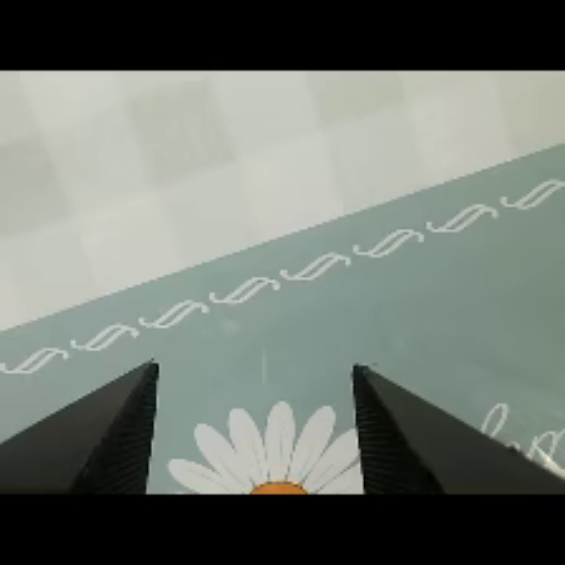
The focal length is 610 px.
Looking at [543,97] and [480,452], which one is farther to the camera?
[543,97]

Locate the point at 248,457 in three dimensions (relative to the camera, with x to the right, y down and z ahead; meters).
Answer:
(-0.007, 0.082, 0.298)

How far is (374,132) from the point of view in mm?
272

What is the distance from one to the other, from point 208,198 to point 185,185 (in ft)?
0.038

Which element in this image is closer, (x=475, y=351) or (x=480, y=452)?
(x=480, y=452)

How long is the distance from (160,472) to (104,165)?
0.150m

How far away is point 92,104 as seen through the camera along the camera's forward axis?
26.7 centimetres

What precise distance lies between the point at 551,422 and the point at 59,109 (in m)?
0.275

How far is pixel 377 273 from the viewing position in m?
0.284

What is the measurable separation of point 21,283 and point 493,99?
0.756 ft

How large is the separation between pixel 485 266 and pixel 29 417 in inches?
9.05

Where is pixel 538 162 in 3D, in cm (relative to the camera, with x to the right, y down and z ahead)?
(12.6, -5.9, 27.6)

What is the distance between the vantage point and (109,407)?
9.5cm

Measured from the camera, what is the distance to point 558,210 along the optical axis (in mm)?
280

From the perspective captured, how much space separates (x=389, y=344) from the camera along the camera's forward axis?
289 millimetres

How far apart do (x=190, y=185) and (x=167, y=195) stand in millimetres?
11

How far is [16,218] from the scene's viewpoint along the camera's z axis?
0.275 metres

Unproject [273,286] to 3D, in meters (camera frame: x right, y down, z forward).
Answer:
(0.005, -0.003, 0.284)

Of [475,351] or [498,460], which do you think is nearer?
[498,460]

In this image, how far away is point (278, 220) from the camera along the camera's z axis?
27.8cm

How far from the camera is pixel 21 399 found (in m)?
0.292
